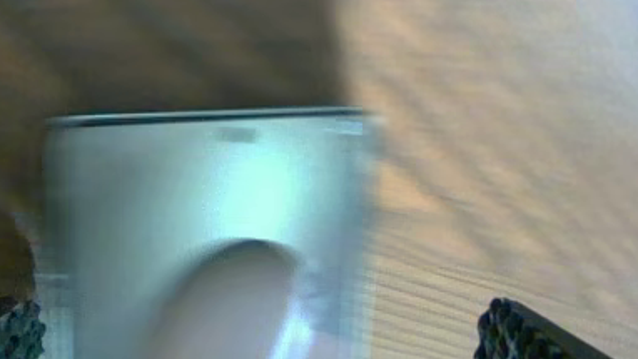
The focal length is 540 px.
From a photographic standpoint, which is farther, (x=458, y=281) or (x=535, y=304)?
(x=535, y=304)

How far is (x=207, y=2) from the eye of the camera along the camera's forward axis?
0.11 metres

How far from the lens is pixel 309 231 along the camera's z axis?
0.14 metres

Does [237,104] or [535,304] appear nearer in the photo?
[237,104]

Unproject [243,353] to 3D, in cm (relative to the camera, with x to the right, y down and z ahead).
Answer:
(-1.9, 4.2, 13.3)

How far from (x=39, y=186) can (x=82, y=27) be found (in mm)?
31

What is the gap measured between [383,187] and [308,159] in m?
0.04

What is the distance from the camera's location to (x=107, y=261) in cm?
10.4

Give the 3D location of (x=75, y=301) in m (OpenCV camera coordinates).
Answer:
(-0.047, 0.024, 0.102)

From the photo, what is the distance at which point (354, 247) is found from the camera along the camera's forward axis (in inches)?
6.34

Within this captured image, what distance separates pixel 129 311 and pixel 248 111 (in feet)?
0.17

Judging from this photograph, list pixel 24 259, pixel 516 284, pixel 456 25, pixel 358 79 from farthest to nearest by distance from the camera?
pixel 516 284, pixel 456 25, pixel 358 79, pixel 24 259

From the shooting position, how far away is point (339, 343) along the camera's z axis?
6.26 inches

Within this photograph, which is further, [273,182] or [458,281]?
[458,281]

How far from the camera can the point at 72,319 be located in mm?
103

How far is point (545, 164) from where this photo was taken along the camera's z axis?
0.743 feet

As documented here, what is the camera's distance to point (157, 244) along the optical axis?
4.29 inches

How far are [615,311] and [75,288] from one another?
287mm

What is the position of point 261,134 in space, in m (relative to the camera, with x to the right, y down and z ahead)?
(-0.013, -0.010, 0.117)

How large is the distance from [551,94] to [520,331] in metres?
0.15

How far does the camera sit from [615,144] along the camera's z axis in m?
0.27

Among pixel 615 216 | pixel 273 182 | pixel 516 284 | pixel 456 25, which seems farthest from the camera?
pixel 615 216

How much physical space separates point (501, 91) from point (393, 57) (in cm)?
5.8
